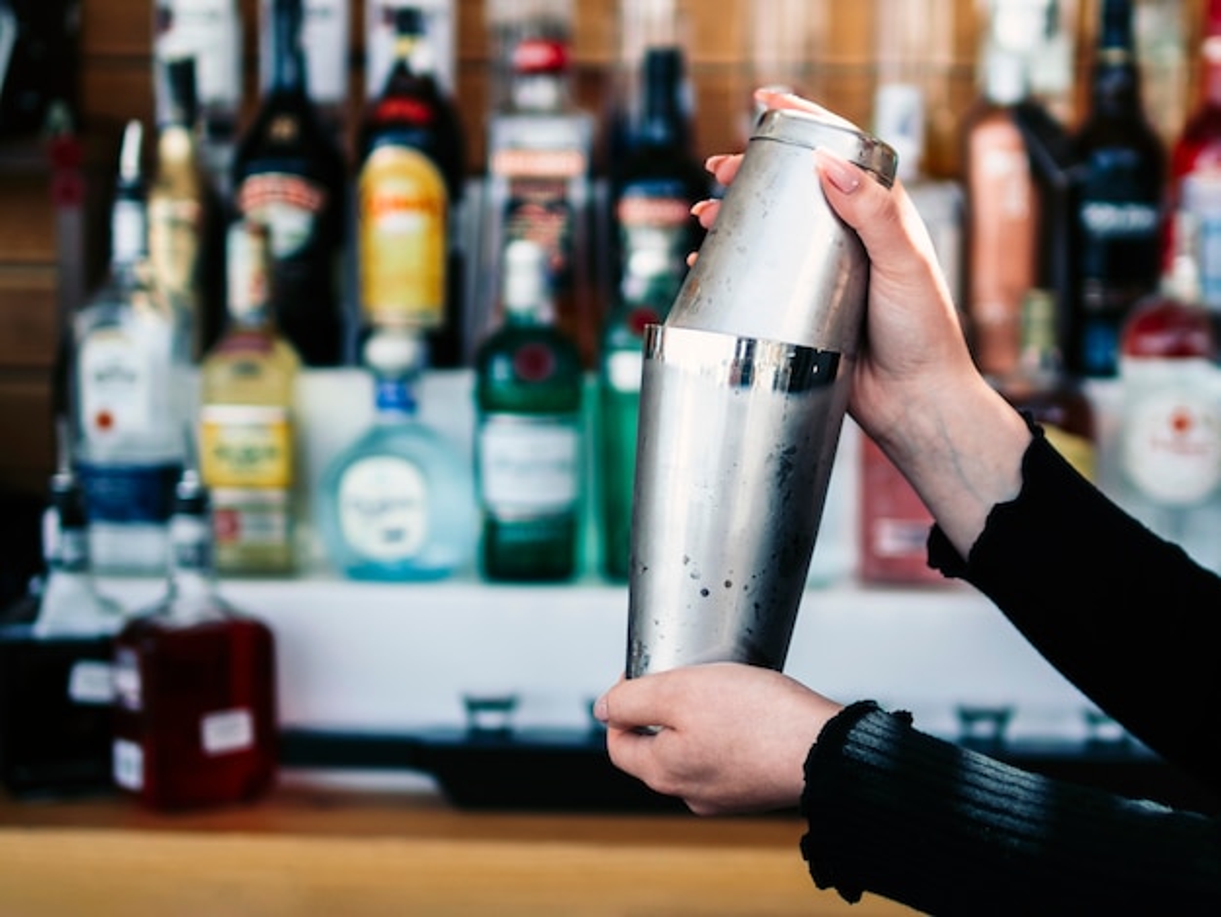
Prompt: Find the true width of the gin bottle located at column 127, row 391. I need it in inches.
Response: The width across the gin bottle located at column 127, row 391 works out to 3.3 inches.

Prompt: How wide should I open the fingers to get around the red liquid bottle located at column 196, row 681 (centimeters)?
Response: The red liquid bottle located at column 196, row 681 measures 11.0 centimeters across.

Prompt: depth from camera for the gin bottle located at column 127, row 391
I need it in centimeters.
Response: Measured from the camera, the gin bottle located at column 127, row 391 is 180.1 centimeters away.

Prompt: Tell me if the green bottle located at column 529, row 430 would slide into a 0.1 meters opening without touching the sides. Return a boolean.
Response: true

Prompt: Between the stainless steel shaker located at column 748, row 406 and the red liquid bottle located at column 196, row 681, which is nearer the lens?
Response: The nearer to the camera, of the red liquid bottle located at column 196, row 681 and the stainless steel shaker located at column 748, row 406, is the stainless steel shaker.

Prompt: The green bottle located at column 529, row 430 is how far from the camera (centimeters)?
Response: From the viewpoint of this photo, the green bottle located at column 529, row 430 is 172.3 centimeters away.

